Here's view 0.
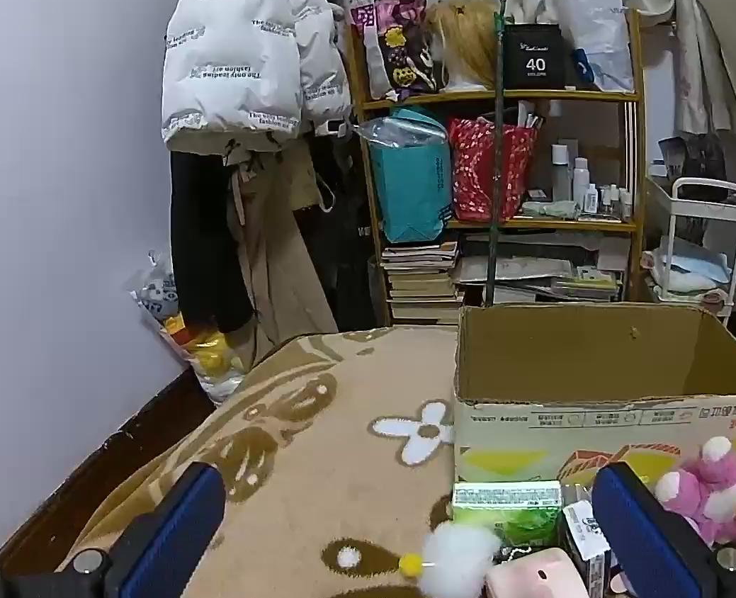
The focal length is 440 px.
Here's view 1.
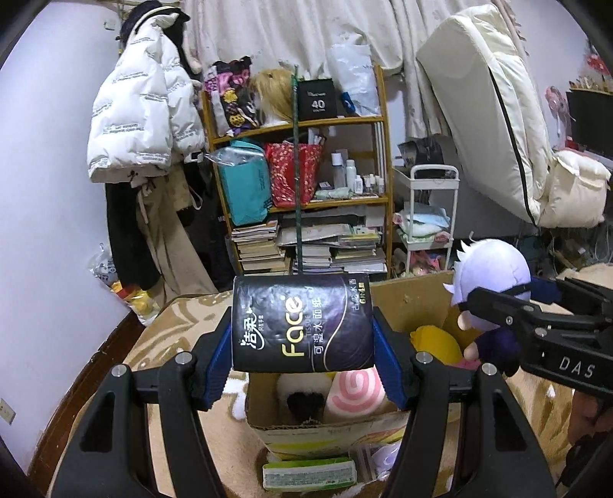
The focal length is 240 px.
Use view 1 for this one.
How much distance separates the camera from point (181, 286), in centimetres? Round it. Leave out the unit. 98
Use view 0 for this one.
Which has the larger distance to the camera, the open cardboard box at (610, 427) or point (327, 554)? point (327, 554)
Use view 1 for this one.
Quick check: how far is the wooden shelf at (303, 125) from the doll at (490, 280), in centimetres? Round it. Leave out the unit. 83
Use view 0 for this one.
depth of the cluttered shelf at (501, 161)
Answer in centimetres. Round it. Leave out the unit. 97
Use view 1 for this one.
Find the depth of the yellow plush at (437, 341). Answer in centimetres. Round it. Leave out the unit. 23
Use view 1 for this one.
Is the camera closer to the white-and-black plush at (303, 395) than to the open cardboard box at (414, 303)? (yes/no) Yes
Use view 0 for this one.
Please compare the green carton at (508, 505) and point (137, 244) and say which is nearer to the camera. green carton at (508, 505)
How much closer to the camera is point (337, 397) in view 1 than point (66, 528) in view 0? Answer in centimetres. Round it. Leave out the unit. 64
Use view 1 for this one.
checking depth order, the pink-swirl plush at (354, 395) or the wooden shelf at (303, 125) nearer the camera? pink-swirl plush
